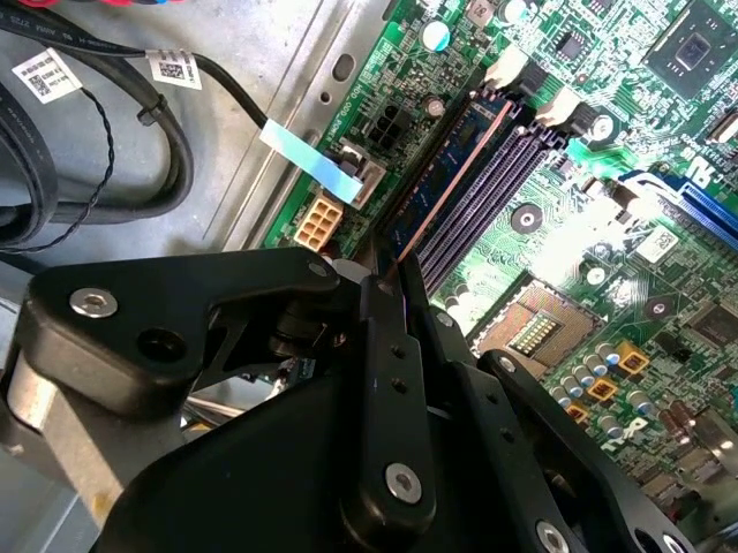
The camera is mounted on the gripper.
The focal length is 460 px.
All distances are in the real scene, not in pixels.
Measure how far point (32, 379) and point (385, 331) are from each other. 6.2 centimetres
Determine whether point (385, 331) is positioned farther from the camera than point (670, 93). True or false? false
i need the depth for point (92, 182) 17.8 centimetres
how far point (423, 81) from point (557, 257) 8.6 centimetres
